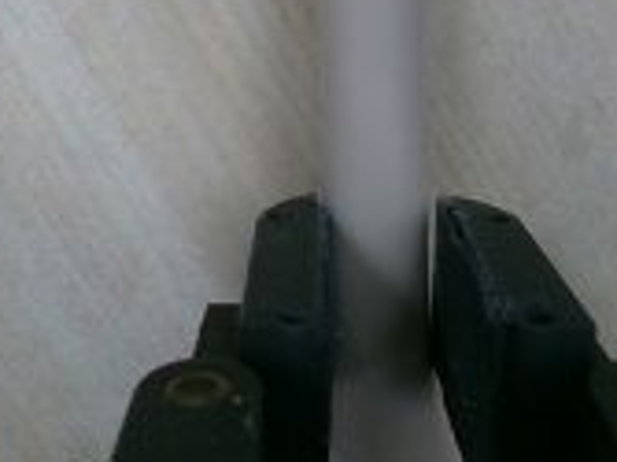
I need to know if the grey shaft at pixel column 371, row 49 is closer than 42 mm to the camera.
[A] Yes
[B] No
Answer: [B]
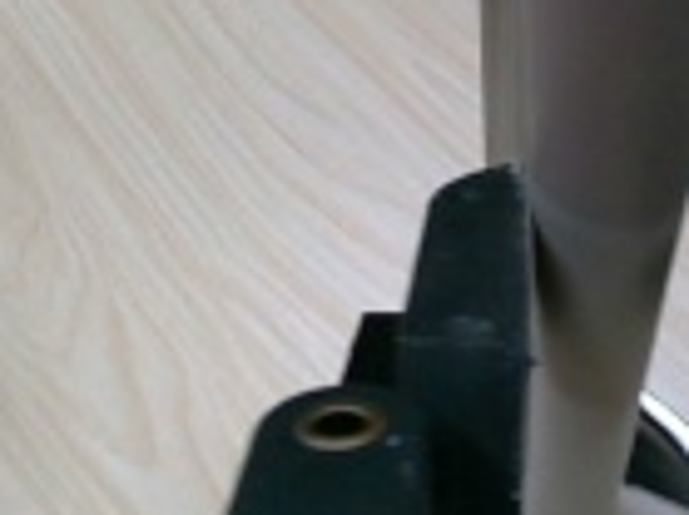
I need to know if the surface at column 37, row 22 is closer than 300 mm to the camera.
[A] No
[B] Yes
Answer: [A]
